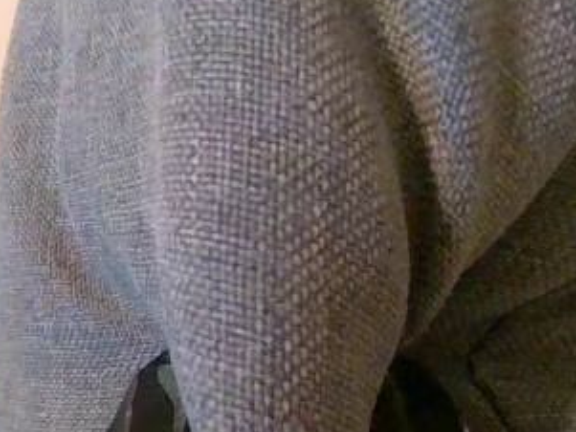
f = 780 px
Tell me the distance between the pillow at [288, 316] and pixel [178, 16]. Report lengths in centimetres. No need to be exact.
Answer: Best guess: 3 centimetres.
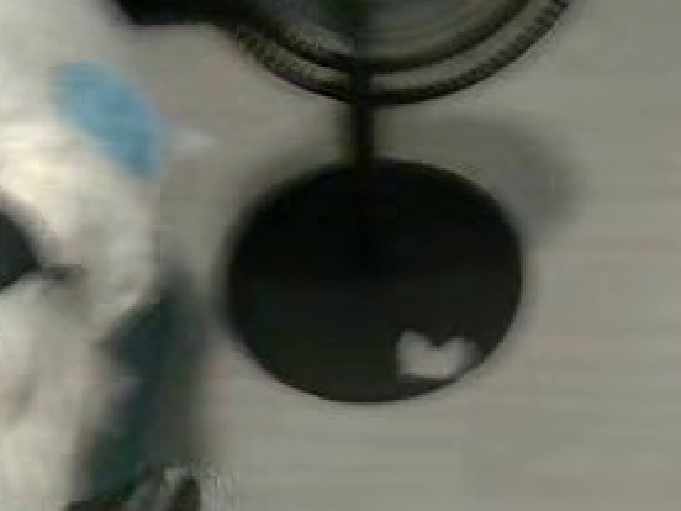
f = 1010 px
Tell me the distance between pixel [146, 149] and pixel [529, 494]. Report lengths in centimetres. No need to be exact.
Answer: Best guess: 47 centimetres.
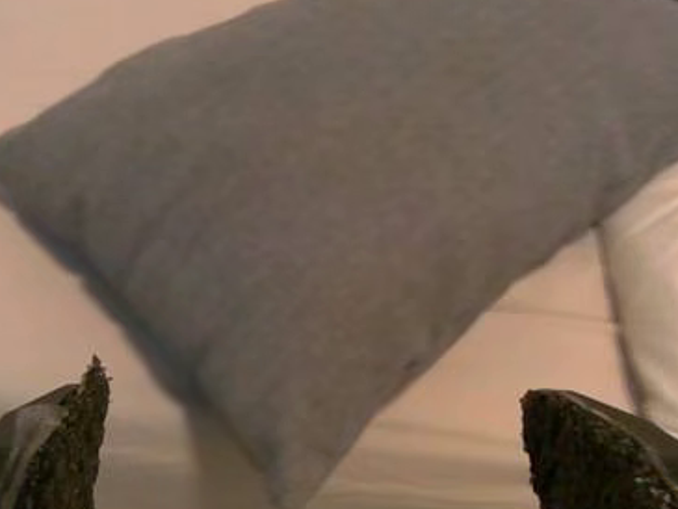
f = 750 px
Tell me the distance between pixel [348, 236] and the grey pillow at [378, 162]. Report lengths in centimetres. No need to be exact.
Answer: Best guess: 5 centimetres.
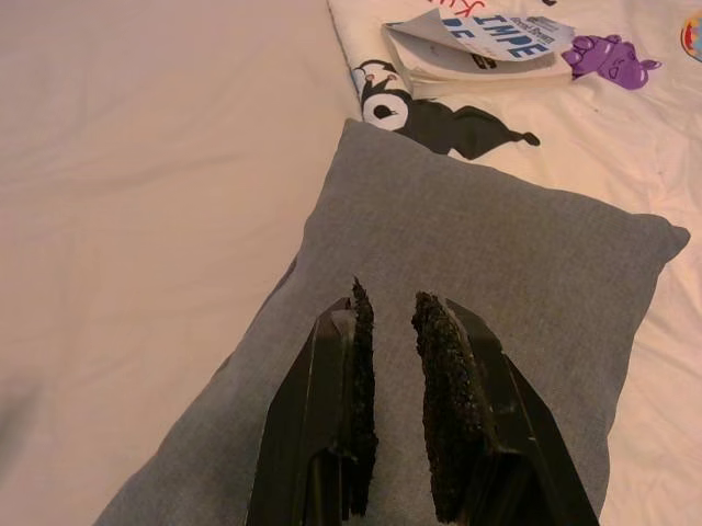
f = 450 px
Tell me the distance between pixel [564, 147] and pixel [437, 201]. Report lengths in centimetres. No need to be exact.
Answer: Best guess: 23 centimetres.
